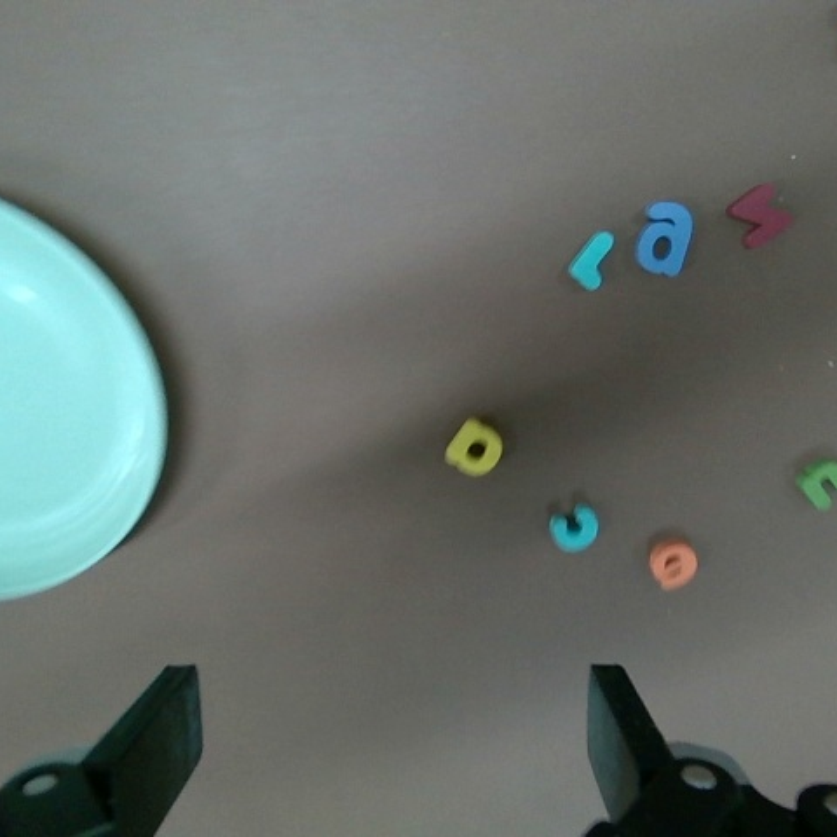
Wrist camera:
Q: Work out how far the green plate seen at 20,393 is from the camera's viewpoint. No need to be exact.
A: 32 cm
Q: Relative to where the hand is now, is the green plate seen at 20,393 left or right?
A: left
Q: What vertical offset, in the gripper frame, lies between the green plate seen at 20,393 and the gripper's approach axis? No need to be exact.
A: 6 cm up
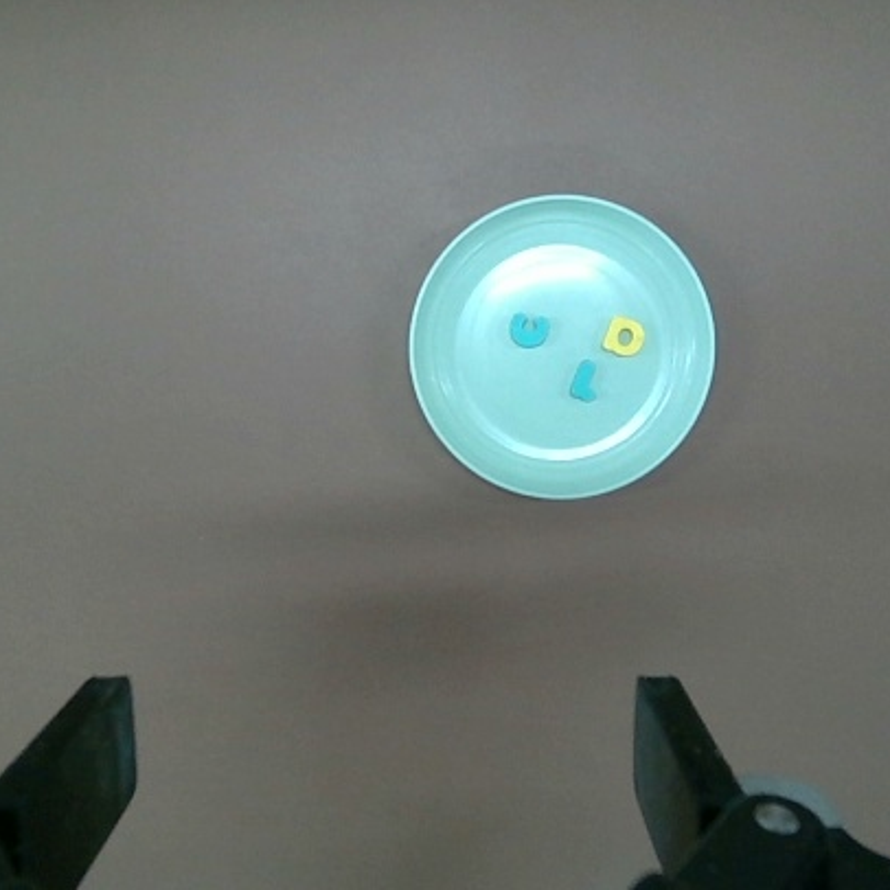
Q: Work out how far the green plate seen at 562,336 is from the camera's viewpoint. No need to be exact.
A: 57 cm
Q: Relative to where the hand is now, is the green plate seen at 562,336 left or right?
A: right
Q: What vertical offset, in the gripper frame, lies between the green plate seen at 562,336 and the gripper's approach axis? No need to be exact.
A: 5 cm up
